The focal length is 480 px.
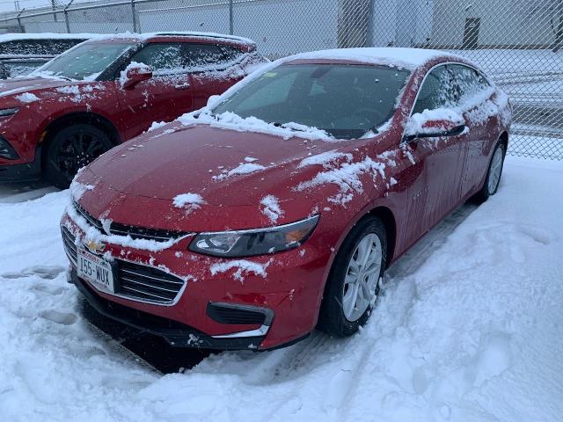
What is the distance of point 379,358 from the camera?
2441 millimetres

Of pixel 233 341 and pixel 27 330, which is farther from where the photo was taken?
pixel 27 330

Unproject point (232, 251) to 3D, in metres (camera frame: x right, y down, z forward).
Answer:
(-0.22, 0.18, 2.15)

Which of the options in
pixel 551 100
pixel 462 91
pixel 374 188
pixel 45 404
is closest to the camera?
pixel 45 404

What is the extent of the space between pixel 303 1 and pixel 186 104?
740 centimetres

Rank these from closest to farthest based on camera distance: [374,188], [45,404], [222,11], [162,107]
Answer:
[45,404] < [374,188] < [162,107] < [222,11]

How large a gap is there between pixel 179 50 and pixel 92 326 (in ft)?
13.8

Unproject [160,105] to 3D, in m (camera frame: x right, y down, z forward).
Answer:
(-1.40, -1.23, 5.56)

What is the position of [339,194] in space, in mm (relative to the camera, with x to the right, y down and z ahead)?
(291, -81, 2385)

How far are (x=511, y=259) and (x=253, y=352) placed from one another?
6.68 ft

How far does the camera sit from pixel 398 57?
11.6ft

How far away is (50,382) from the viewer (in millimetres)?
2240

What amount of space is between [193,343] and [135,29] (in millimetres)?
10693

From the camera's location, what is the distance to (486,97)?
14.7 feet

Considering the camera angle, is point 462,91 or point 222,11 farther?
point 222,11

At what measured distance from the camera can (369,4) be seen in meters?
8.04

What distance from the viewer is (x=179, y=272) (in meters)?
2.14

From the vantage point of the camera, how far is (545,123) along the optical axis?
8234 mm

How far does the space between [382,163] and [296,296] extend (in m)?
0.98

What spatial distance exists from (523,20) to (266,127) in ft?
31.9

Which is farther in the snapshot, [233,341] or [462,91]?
[462,91]

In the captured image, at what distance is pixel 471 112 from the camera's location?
3951mm

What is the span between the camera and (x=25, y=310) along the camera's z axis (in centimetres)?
283
